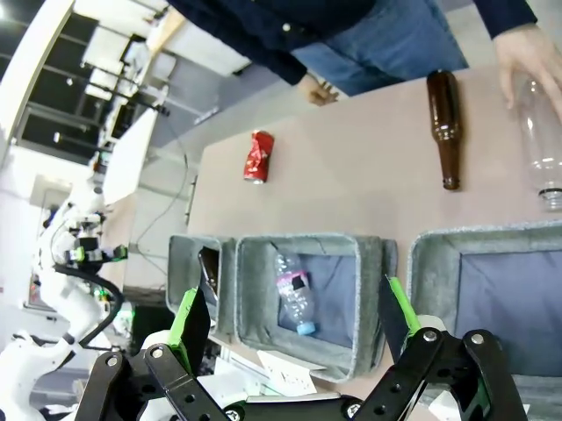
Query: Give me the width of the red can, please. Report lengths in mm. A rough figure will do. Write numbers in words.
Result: Fifty-two millimetres.
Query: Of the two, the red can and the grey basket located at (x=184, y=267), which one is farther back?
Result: The grey basket.
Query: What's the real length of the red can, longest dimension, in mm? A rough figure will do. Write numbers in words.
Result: One hundred thirty-five millimetres.
